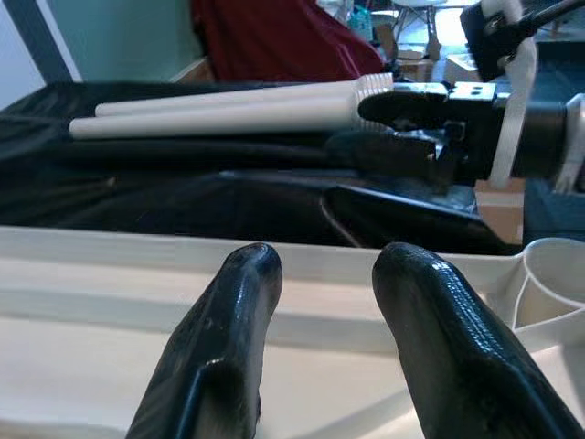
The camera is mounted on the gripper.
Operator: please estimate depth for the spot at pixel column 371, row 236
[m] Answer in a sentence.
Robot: In this image, the depth of the spot at pixel column 371, row 236 is roughly 0.265 m.
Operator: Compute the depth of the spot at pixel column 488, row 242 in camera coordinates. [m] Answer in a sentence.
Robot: From the viewpoint of this photo, the spot at pixel column 488, row 242 is 0.243 m away.
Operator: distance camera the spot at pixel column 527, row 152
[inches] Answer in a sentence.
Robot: In this image, the depth of the spot at pixel column 527, row 152 is roughly 9.4 in.
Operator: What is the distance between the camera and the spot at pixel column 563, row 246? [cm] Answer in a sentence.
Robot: The spot at pixel column 563, row 246 is at a depth of 21.6 cm.
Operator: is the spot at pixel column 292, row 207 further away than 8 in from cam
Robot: Yes.
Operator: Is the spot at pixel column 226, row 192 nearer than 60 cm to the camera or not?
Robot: Yes.
